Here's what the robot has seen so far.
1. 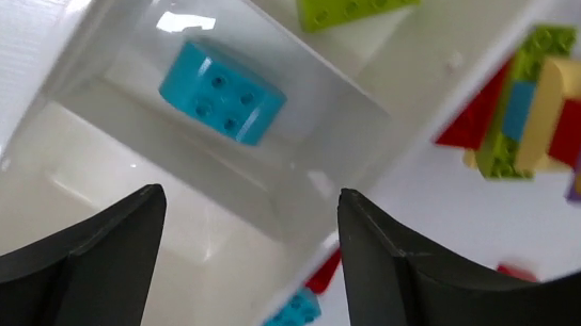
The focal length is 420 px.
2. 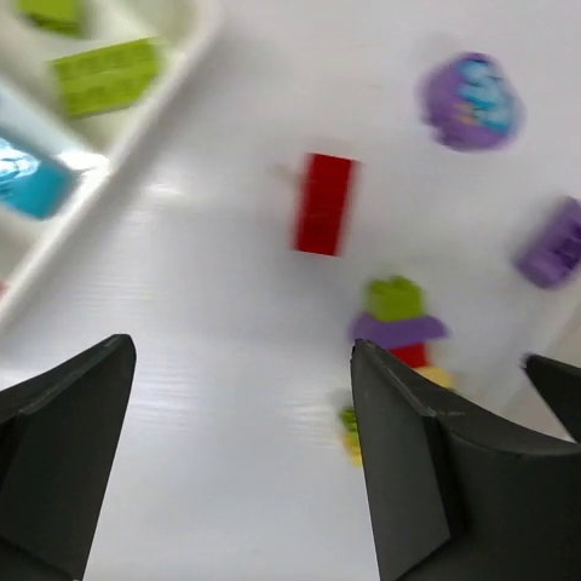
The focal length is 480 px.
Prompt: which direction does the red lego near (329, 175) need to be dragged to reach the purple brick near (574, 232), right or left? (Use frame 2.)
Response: right

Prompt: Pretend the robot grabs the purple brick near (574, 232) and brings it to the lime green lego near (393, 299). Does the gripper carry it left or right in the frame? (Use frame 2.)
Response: left

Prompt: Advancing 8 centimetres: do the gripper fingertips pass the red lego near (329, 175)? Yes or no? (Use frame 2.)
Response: no

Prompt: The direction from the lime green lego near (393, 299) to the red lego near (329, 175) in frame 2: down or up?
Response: up

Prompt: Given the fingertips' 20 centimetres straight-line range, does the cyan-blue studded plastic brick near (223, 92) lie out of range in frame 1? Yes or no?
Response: no

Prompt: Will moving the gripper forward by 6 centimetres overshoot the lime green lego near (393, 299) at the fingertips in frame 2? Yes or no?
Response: no

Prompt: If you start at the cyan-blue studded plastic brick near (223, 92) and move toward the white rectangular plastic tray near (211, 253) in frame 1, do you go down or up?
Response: down

